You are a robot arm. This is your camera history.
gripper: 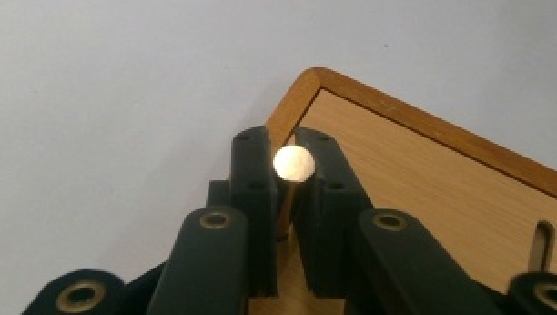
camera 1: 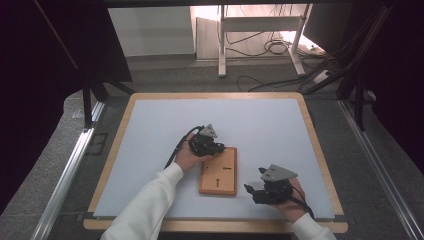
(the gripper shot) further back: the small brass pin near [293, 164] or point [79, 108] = point [79, 108]
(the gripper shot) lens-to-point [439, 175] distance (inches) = 4.4
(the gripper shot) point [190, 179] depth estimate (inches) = 5.3
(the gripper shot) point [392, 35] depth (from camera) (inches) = 7.2
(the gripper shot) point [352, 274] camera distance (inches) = 3.2
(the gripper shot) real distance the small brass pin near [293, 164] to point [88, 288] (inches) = 2.0
